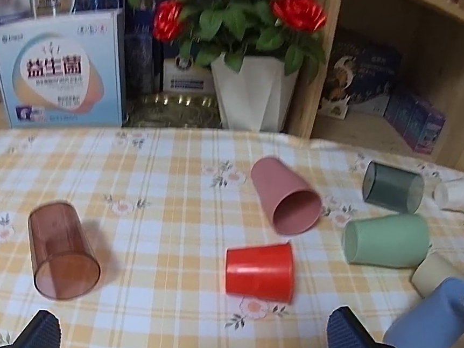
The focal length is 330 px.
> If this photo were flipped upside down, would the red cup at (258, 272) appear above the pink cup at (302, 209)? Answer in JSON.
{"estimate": "yes"}
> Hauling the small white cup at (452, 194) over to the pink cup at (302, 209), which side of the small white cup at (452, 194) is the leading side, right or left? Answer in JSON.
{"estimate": "left"}
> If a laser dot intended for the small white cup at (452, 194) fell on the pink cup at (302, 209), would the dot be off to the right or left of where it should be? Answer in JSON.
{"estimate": "left"}
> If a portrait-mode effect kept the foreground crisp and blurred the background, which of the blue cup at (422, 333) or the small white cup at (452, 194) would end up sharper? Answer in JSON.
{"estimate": "the blue cup"}
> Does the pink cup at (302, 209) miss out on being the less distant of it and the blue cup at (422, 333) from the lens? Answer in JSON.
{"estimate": "yes"}
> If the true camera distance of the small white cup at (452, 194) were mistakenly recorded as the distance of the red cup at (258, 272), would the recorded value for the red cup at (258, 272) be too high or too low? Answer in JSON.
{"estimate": "too high"}
